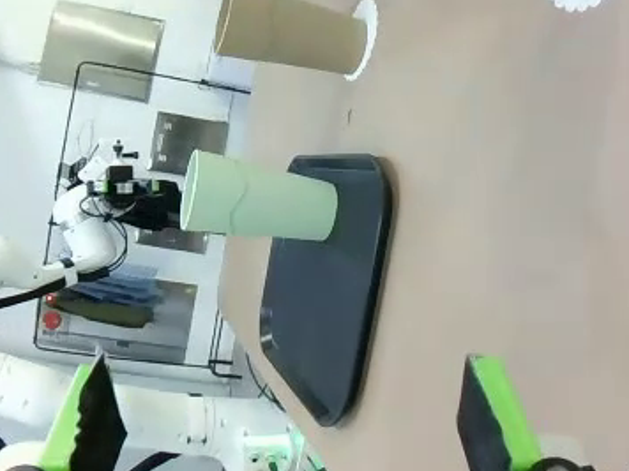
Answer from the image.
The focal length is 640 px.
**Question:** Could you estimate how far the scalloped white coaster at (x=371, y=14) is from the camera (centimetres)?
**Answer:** ~67.3 centimetres.

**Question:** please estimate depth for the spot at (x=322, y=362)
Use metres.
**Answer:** ~0.662 metres.

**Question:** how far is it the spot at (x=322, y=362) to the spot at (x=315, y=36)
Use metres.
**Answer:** ~0.344 metres.

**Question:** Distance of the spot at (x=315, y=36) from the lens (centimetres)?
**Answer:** ~65.4 centimetres.

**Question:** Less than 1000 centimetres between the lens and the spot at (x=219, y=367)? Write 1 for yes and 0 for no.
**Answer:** 1

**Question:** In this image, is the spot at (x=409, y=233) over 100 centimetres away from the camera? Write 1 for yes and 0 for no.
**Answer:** 0

